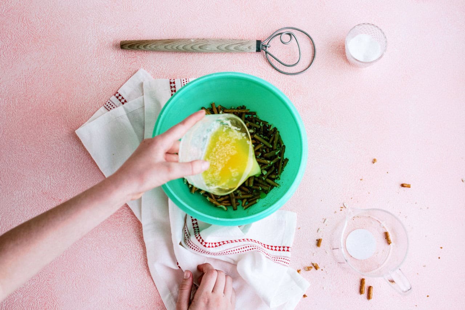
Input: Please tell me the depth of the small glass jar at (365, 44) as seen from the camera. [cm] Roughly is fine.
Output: 70 cm.
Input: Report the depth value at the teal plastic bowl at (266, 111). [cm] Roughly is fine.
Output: 64 cm.
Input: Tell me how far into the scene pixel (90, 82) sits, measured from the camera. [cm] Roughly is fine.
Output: 68 cm.
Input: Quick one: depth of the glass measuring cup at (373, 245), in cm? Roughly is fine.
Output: 70 cm.
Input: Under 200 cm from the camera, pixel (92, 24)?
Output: Yes.
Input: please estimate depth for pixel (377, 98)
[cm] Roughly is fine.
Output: 71 cm.
